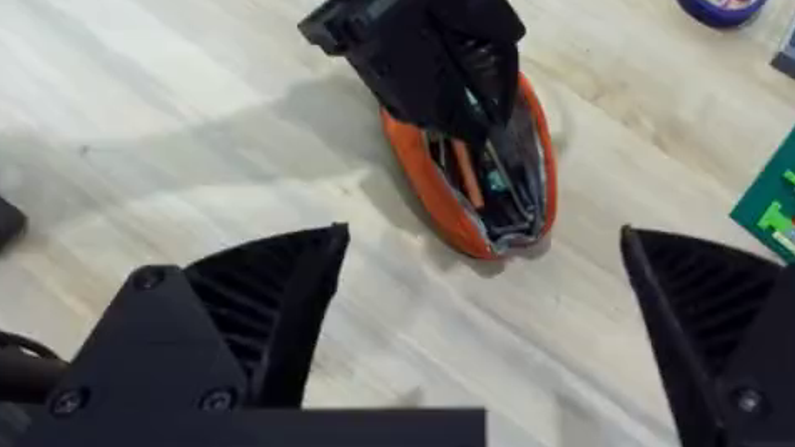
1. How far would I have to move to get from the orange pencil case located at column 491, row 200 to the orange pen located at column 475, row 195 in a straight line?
I'd say 0.7in.
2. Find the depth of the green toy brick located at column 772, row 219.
Around 22.2in.
